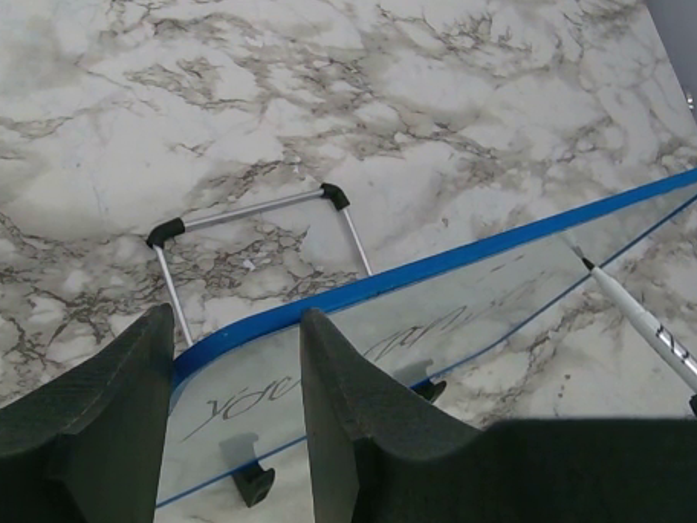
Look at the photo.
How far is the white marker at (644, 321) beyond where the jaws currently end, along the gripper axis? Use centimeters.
7 cm

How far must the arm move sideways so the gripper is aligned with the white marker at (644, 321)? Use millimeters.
185 mm right

